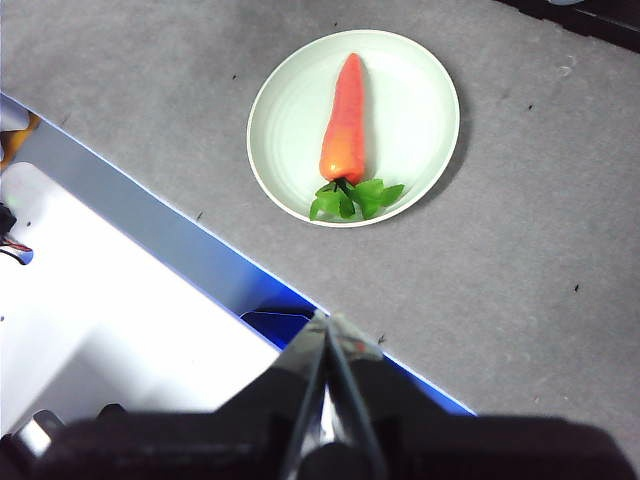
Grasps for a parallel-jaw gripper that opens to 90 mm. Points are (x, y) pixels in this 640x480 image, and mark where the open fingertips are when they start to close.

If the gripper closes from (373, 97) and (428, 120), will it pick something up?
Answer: No

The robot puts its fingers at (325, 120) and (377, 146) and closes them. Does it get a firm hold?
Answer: Yes

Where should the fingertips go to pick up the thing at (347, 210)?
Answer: [[313, 148], [377, 122]]

